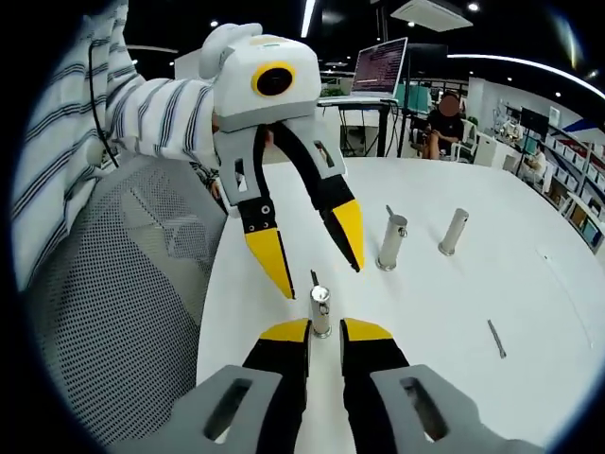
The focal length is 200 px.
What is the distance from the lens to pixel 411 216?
307mm

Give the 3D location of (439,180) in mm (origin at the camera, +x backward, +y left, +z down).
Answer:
(-433, -318, -132)

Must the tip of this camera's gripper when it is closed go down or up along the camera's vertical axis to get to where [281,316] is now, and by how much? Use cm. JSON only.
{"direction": "down", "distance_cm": 2.0}

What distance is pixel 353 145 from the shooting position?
7.485ft

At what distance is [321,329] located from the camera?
0.15 meters

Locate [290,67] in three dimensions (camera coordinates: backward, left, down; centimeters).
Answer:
(-8.8, 1.4, -9.6)

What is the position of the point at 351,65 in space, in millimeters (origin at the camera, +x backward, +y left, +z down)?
(-4008, -974, -4518)

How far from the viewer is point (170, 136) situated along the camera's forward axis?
156 millimetres

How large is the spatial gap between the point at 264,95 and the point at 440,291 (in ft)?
0.82

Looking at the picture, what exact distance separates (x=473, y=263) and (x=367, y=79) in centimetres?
73.8

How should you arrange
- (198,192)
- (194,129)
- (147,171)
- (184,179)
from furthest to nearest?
(198,192), (184,179), (147,171), (194,129)

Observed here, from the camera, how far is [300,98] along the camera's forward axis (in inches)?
4.62

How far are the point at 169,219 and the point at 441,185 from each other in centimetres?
54.2

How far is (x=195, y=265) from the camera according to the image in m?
0.24

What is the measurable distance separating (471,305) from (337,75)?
594.8 cm

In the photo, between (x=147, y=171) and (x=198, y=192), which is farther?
(x=198, y=192)

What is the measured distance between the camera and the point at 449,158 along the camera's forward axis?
1.76m

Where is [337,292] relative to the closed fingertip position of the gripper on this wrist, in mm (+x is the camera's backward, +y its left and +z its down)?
(-75, -18, 2)

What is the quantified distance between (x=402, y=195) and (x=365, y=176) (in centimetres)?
10.4

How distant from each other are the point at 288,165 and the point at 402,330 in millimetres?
457

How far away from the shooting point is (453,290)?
0.19 meters

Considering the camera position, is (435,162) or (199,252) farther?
(435,162)

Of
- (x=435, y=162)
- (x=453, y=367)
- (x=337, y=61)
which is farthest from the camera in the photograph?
(x=337, y=61)

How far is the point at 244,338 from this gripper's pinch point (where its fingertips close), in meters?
0.09

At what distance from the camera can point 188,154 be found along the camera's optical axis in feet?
0.56

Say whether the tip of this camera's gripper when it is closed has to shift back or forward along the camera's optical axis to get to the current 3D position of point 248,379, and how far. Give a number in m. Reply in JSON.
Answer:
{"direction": "back", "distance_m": 0.073}

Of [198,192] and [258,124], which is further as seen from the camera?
[198,192]
